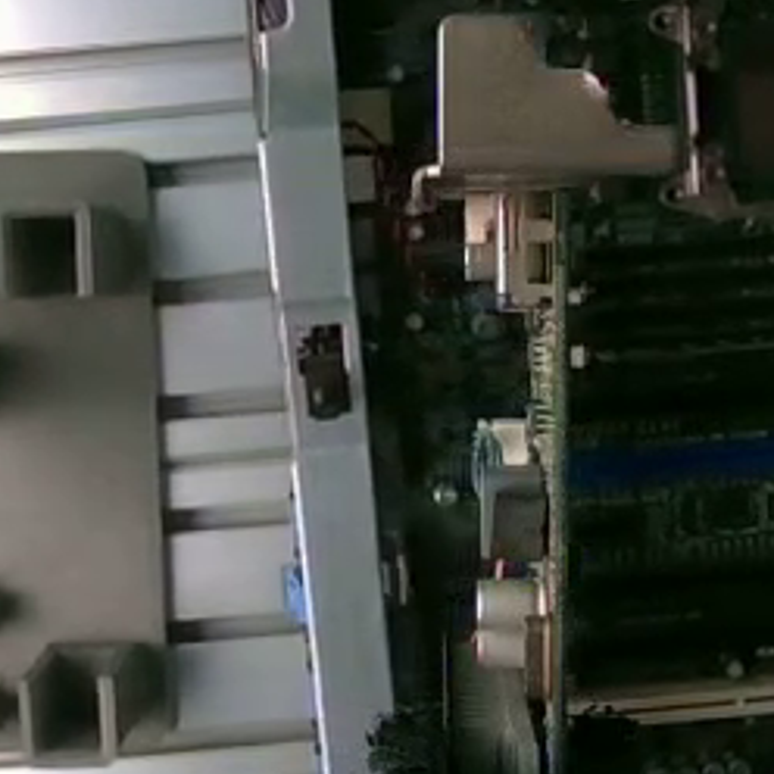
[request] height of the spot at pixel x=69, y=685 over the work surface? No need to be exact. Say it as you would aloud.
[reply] nineteen millimetres
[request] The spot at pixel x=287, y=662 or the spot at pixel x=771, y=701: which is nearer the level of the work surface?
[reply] the spot at pixel x=287, y=662
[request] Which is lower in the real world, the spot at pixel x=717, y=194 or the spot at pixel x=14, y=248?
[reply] the spot at pixel x=717, y=194
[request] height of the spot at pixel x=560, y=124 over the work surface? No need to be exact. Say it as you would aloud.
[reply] two hundred ninety-two millimetres
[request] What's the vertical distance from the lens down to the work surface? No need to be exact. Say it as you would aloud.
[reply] four hundred twenty-three millimetres
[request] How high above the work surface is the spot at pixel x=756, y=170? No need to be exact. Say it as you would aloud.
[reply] seventeen millimetres
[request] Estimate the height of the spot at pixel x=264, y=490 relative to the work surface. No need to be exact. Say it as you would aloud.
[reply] zero millimetres
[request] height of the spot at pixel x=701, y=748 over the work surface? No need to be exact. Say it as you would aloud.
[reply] seventeen millimetres
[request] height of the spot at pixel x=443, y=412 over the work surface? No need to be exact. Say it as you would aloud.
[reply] fifteen millimetres
